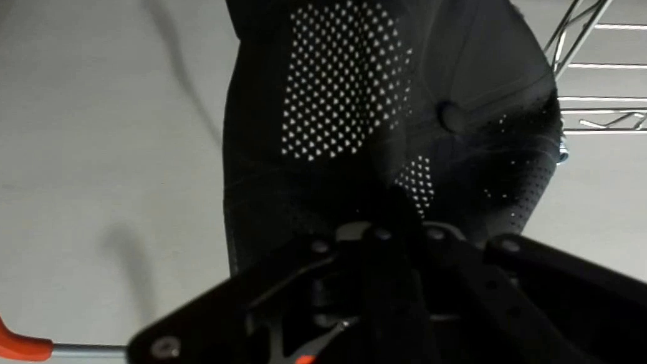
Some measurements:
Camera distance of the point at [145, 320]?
62.1 centimeters
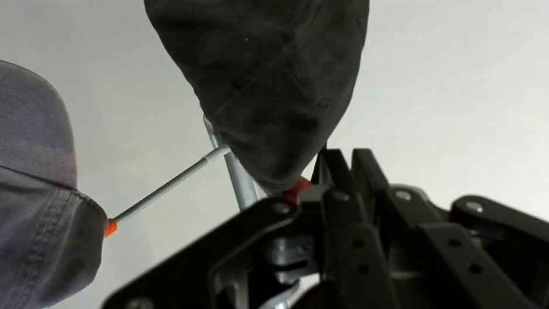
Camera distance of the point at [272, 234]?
11.3 centimeters
